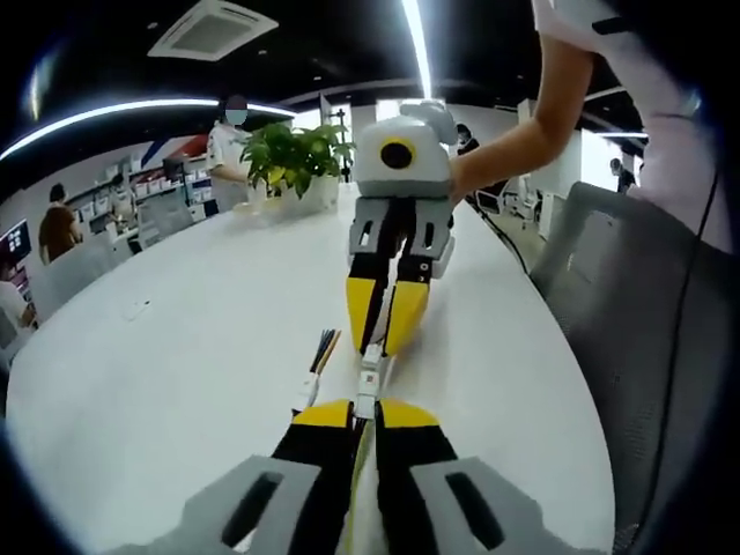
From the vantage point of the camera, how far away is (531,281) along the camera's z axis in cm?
30.4

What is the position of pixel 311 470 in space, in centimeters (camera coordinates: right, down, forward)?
(-1.5, 4.9, 5.0)

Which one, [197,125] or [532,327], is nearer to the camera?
[532,327]

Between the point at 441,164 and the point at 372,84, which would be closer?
the point at 441,164

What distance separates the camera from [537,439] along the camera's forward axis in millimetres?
109

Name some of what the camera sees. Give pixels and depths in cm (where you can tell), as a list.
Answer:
- white table (174, 347): 20.3 cm
- grey chair (636, 302)
- potted plant (294, 157): 61.3 cm
- small white JST connector (369, 379): 13.6 cm
- loose spare cable (319, 356)

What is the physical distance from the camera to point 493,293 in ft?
0.916

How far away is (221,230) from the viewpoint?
0.702 metres

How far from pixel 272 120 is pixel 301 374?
20.291 ft

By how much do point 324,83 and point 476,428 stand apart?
5.662m

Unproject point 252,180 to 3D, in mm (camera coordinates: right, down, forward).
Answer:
(-397, -360, 711)

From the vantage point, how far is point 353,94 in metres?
4.174

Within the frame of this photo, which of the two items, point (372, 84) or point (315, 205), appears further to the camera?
point (372, 84)

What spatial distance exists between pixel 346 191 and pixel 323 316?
45.17 inches

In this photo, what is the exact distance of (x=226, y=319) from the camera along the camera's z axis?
0.252 metres

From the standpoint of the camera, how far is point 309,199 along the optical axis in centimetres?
69.6

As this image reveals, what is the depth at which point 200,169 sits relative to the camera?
371.5 cm

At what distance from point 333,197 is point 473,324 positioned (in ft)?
2.085
